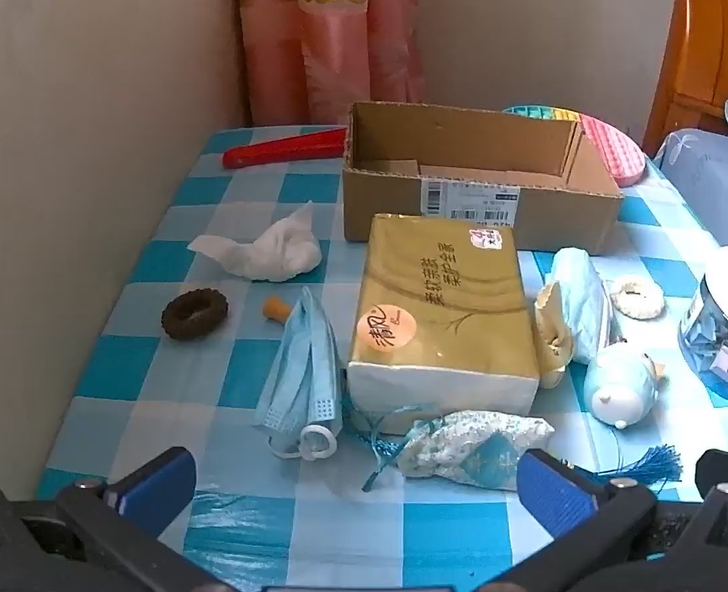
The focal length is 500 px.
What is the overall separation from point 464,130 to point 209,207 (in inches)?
9.96

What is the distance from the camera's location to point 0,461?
20.5cm

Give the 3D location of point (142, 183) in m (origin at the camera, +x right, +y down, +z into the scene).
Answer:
(-0.192, -0.101, 0.394)

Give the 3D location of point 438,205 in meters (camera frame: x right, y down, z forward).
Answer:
(0.056, -0.068, 0.366)

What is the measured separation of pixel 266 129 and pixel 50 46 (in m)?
0.346

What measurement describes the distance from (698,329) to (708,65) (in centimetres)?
99.5

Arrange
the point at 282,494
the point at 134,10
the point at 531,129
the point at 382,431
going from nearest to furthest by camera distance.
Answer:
the point at 282,494 → the point at 382,431 → the point at 134,10 → the point at 531,129

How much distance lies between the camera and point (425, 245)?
0.295 meters

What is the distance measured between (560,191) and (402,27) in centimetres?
45.0

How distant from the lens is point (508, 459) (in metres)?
0.225

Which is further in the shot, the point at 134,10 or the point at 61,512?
the point at 134,10

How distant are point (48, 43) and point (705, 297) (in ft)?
1.511

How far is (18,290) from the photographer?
0.766 ft

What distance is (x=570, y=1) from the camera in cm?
98.0

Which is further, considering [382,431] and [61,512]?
[382,431]

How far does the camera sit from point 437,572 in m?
0.207

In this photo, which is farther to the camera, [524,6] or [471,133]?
[524,6]

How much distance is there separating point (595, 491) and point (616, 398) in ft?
0.574

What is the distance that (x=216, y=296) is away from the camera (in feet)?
1.085

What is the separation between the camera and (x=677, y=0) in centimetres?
83.8

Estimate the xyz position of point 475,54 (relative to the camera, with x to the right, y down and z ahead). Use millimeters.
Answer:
(275, -605, 1103)

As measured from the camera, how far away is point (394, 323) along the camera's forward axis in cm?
24.7

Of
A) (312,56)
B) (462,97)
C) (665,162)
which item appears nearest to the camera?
(312,56)
